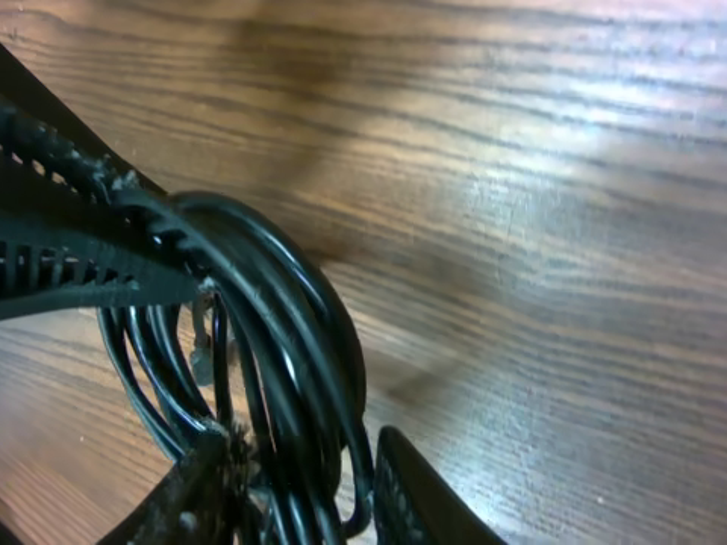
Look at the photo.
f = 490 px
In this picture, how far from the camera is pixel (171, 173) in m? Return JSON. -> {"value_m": 0.217}
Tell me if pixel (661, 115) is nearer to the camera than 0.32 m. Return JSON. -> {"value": true}
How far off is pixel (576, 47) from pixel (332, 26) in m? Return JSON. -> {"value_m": 0.080}
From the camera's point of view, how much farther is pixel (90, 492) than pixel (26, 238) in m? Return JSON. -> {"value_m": 0.195}
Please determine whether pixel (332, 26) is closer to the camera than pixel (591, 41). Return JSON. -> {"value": false}
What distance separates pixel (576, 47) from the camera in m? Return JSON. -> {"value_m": 0.142}
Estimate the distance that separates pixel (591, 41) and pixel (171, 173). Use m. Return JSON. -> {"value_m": 0.169}
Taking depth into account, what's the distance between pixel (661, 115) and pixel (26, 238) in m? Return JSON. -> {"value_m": 0.156}
